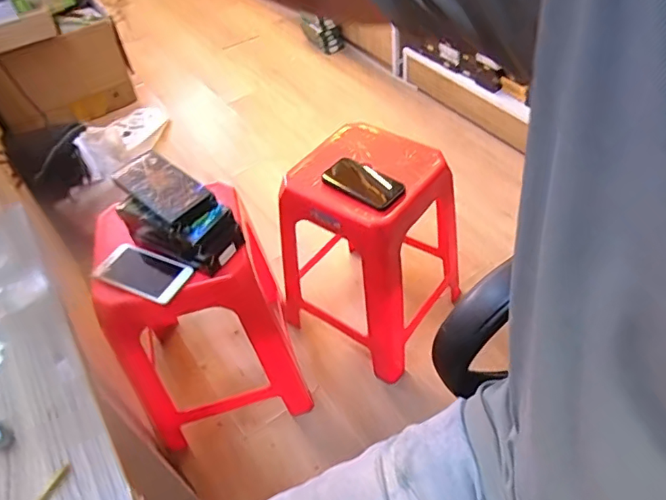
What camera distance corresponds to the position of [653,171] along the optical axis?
0.693ft

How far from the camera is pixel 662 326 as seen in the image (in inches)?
8.95

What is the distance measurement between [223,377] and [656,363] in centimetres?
109.7

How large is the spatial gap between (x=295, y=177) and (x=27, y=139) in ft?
2.941

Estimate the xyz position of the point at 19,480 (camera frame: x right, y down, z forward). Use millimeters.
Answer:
(-197, 145, 342)

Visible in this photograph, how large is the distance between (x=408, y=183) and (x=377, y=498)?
0.590 m

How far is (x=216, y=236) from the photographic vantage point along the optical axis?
83.8 cm

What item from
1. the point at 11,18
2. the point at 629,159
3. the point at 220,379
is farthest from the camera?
the point at 11,18

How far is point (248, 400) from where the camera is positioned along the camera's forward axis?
1049 mm

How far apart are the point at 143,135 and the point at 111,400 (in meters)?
1.190

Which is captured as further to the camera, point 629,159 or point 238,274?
point 238,274

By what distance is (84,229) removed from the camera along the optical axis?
141.5cm

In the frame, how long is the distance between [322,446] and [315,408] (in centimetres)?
8.0

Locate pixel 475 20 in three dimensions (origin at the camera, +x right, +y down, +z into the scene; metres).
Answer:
(0.089, -0.143, 0.321)

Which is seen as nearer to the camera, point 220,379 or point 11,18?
point 220,379

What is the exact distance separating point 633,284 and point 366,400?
3.111 ft

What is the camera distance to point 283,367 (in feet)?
3.483

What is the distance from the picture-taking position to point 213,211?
32.61 inches

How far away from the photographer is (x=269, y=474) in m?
1.057

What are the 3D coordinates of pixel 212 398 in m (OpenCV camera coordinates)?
(-0.271, 0.333, 1.194)

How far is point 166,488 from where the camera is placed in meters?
0.911

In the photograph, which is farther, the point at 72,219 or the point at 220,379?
the point at 72,219

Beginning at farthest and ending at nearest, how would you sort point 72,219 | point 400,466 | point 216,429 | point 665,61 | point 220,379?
1. point 72,219
2. point 220,379
3. point 216,429
4. point 400,466
5. point 665,61
